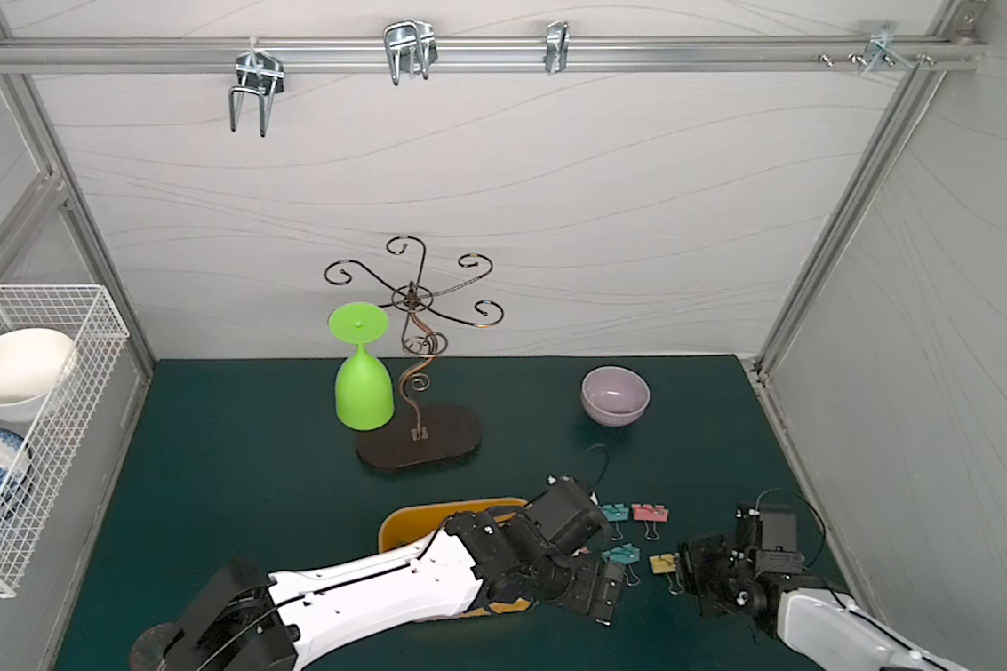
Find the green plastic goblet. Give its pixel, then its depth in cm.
(364, 396), 88.5 cm
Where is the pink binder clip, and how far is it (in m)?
(651, 515), 1.007 m
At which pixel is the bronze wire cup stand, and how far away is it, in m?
(420, 434), 1.109 m
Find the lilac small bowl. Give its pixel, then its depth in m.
(613, 396), 1.166 m
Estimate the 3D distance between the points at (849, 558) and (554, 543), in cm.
69.6
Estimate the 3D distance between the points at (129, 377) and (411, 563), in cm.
90.9
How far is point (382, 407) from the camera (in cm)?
90.5
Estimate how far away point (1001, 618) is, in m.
0.677
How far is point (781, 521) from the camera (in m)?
0.723
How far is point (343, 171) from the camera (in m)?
0.971
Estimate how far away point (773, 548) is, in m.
0.720
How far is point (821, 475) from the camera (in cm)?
113.4
